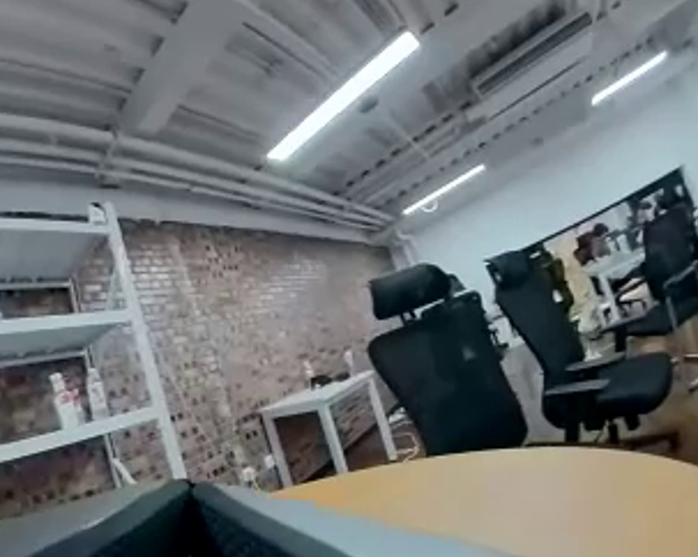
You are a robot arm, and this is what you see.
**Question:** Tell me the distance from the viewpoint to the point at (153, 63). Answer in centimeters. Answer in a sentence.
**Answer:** The estimated depth of the point at (153, 63) from the camera is 164.2 cm.

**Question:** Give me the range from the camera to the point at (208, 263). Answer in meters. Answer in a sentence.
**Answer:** The distance between the lens and the point at (208, 263) is 2.509 m.

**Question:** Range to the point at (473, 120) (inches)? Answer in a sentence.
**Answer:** The camera is separated from the point at (473, 120) by 152.5 in.

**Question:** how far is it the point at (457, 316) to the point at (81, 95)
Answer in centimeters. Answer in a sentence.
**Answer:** Taking depth into account, the point at (457, 316) and the point at (81, 95) are 232.7 cm apart.

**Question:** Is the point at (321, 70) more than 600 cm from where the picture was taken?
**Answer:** no

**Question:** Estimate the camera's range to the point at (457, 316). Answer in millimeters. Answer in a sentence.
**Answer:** Looking through the camera, the point at (457, 316) is about 1367 mm away.

